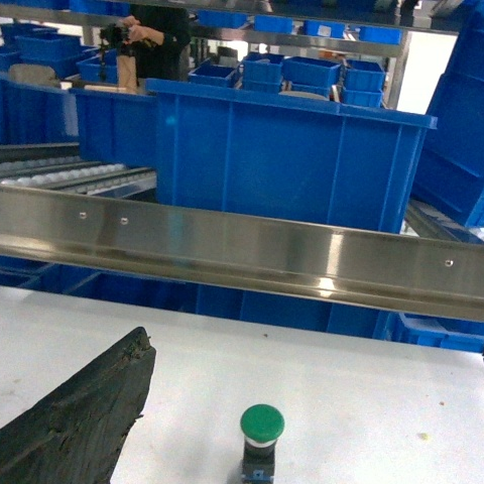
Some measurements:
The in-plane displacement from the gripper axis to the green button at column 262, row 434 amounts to 2.7 cm left and 23.3 cm down.
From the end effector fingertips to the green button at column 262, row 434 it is 27.2 cm.
